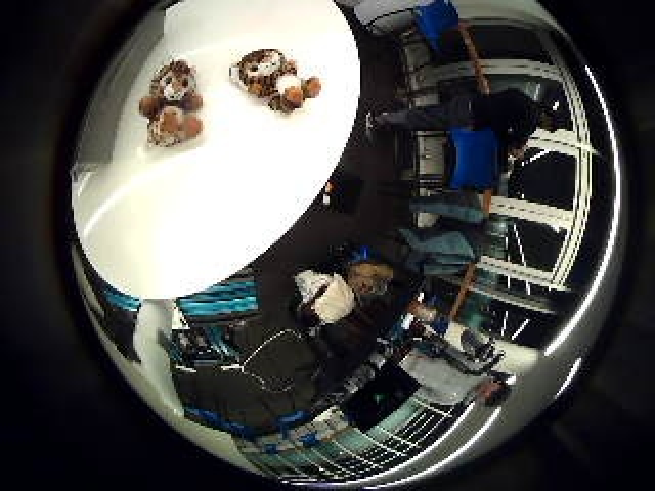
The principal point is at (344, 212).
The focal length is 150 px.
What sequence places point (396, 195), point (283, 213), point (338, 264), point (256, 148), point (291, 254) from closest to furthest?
point (256, 148) → point (283, 213) → point (291, 254) → point (338, 264) → point (396, 195)

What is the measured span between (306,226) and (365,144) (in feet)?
3.030

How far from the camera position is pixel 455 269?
1067 millimetres

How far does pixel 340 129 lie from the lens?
1.197ft

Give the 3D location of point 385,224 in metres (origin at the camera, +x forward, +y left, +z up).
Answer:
(1.785, -0.451, -0.175)

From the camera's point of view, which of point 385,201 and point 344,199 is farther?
point 385,201

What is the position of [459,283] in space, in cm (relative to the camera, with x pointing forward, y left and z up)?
(215.6, -199.6, -132.8)

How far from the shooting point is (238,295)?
31.8 cm

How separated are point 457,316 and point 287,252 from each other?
3238mm

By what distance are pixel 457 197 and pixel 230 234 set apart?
1.349 meters

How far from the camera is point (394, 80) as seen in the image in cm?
151.6

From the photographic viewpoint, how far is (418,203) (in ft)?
3.886

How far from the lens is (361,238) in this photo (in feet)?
5.056

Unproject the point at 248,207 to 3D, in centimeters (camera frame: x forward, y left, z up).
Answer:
(26.7, 19.7, 0.4)

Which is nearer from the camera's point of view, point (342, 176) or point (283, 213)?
point (283, 213)

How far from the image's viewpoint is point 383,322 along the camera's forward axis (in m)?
0.727

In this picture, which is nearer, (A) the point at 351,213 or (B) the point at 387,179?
(A) the point at 351,213

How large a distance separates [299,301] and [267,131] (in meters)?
1.264

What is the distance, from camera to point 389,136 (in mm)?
1589

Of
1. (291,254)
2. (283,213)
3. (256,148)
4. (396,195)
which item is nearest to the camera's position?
(256,148)

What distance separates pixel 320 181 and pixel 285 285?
1.061 metres

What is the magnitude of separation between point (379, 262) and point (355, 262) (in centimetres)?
18.7

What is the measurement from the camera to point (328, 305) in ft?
3.289
